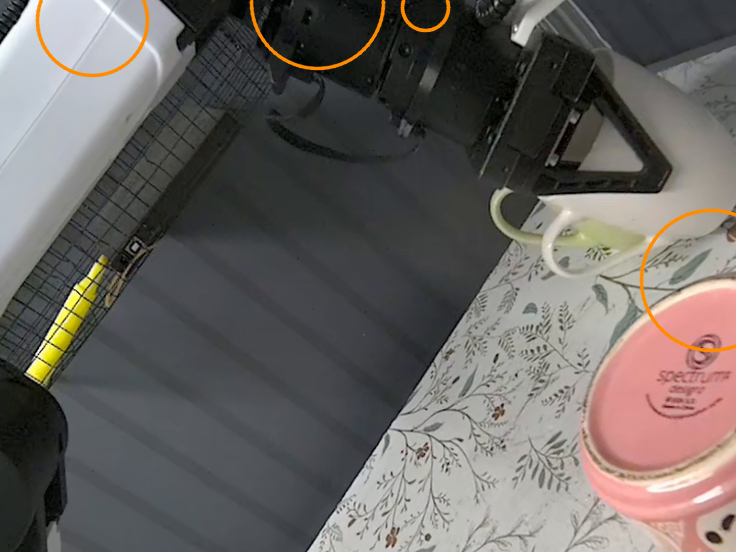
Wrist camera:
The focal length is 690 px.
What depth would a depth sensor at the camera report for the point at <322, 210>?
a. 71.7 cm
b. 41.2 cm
a
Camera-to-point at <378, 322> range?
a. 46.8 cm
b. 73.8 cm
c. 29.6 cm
b
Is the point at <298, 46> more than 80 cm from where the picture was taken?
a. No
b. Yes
a
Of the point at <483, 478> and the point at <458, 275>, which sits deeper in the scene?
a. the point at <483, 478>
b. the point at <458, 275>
b
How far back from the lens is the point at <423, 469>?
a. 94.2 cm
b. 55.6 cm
b
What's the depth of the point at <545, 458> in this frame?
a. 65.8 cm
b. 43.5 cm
b
